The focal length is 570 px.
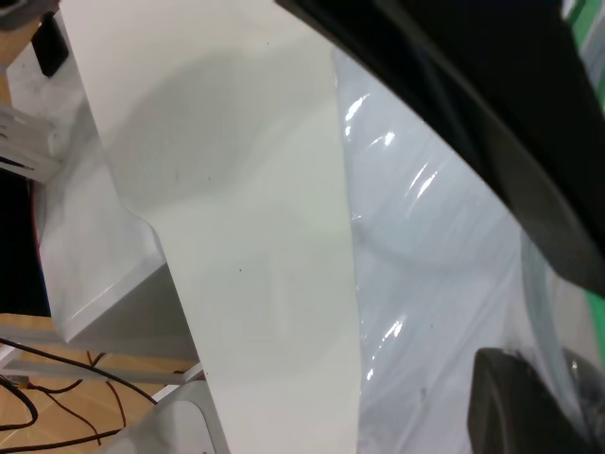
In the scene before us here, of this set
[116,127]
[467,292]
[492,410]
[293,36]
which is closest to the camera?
[492,410]

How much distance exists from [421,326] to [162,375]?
1.047 meters

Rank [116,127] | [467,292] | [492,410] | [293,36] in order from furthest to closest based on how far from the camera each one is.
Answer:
[116,127] > [293,36] > [467,292] > [492,410]

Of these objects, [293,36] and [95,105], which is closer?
[293,36]

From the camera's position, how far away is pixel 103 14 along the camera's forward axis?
575 millimetres

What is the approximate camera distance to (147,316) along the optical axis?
1.033 metres

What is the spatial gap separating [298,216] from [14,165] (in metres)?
0.927

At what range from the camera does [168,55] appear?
19.58 inches

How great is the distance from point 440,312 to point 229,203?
0.573 feet

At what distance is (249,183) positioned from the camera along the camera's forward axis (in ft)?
1.332

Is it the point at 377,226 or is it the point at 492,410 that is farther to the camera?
the point at 377,226

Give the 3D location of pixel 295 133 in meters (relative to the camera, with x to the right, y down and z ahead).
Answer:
(-0.001, -0.067, 0.393)

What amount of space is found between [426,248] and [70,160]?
97.5cm

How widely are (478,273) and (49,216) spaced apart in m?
1.013

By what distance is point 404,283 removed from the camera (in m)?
0.322

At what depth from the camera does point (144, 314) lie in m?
1.023

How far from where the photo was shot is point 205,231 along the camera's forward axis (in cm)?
41.8

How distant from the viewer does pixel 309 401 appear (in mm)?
337

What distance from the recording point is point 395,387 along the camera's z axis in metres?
0.310

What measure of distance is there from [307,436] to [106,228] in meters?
0.771

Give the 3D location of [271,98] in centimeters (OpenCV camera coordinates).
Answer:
(-1.8, -9.6, 41.5)

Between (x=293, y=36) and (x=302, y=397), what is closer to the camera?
(x=302, y=397)

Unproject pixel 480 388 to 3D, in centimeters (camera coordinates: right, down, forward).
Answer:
(3.6, 3.1, 11.5)
